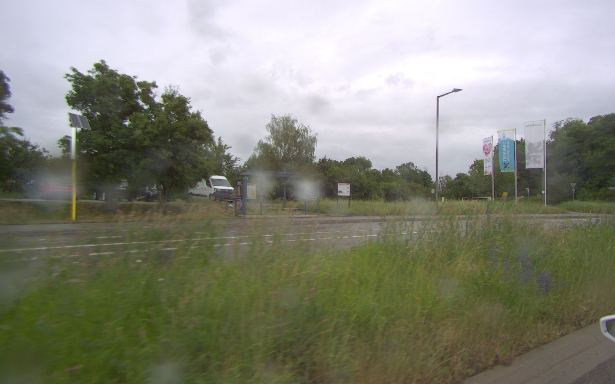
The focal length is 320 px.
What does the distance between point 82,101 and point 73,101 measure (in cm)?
82

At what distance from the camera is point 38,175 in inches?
1083

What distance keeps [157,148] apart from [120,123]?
2.17 m

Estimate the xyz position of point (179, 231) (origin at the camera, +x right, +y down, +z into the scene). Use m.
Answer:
(-1.41, 0.39, 3.39)

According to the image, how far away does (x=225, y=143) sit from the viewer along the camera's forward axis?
35.8 m

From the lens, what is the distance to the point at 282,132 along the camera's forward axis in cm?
4315

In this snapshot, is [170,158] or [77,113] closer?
[77,113]

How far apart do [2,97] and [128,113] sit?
4040 mm

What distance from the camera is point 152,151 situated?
1437cm

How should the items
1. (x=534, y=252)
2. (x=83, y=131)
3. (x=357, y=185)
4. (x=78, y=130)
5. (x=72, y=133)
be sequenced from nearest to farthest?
(x=534, y=252) → (x=72, y=133) → (x=83, y=131) → (x=78, y=130) → (x=357, y=185)

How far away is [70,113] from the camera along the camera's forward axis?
12.7 m

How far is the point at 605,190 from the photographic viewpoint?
59.4 meters

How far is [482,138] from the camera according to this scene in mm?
35772

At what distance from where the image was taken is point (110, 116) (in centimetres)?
1411

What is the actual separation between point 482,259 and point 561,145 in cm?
9545

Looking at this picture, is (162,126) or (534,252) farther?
(162,126)

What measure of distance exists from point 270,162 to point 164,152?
2715 cm

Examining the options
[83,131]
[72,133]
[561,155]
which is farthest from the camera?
[561,155]

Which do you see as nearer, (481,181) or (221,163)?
(221,163)

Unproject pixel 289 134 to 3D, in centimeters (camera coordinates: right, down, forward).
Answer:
(-254, -711, 3925)

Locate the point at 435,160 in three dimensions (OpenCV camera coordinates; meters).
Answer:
(8.96, -2.33, 22.47)

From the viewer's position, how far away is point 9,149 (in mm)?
12821

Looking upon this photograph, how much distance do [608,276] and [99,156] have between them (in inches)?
661
